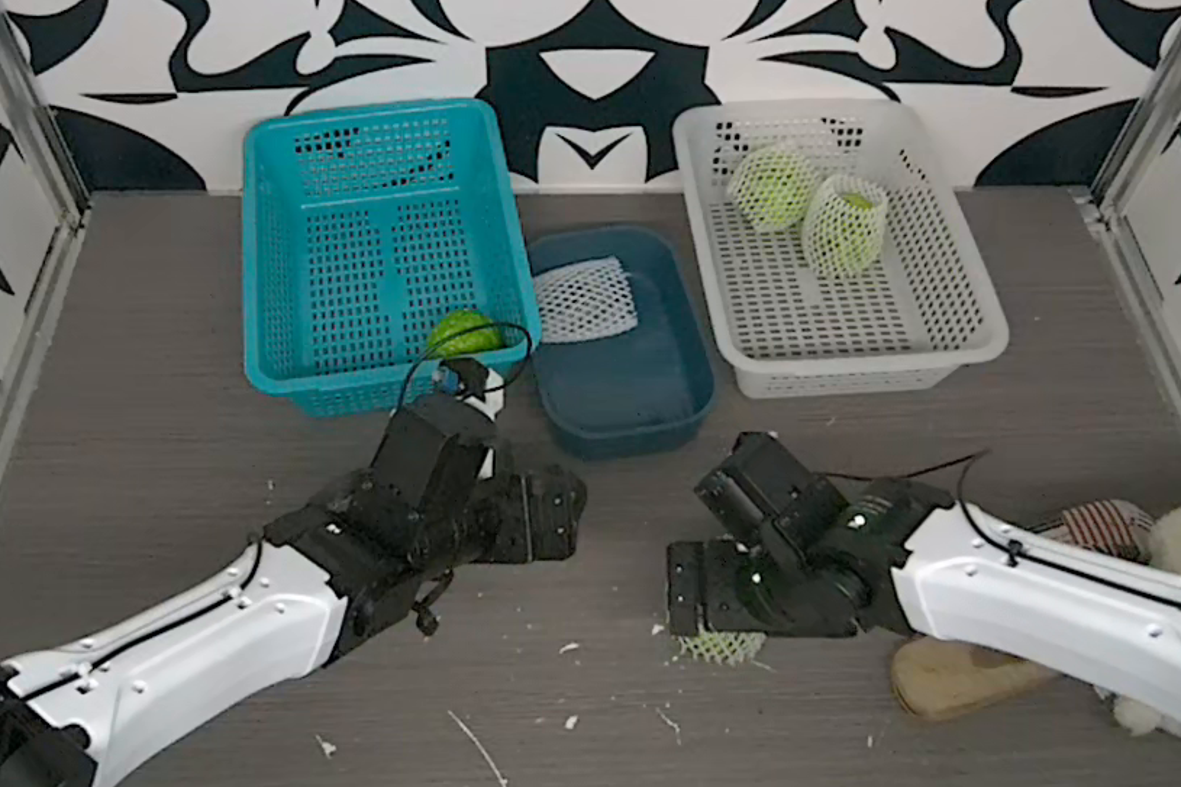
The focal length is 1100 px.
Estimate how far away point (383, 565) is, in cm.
63.2
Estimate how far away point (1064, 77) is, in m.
1.161
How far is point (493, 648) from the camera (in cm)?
91.0
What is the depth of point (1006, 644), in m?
0.565
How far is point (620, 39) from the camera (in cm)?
111.7
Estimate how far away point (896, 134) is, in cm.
118.1
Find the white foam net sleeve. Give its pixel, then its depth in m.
(770, 183), 1.137 m
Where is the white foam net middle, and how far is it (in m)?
(842, 226), 1.102 m
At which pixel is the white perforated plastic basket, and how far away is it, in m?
(839, 251), 1.116 m
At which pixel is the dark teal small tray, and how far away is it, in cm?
(626, 350), 110.6 cm
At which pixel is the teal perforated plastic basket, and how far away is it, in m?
(367, 226), 1.195 m
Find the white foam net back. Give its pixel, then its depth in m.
(590, 297), 1.084 m
